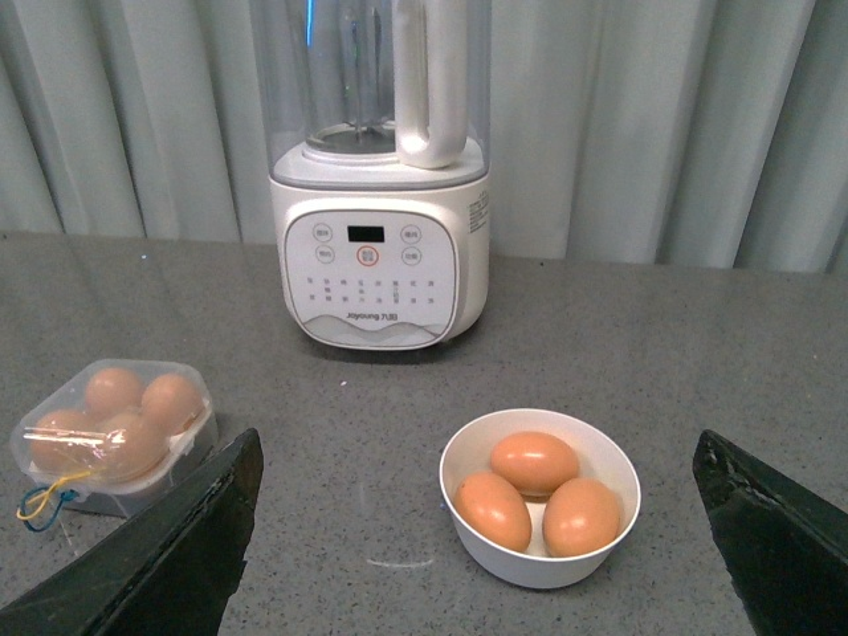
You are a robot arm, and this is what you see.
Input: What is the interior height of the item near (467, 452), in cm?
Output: 3.8 cm.
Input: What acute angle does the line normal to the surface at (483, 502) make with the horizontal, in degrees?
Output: 75°.
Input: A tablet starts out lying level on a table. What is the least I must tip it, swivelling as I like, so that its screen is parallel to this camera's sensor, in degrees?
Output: 60°.
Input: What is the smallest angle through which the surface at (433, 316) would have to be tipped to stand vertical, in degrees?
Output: 0°.
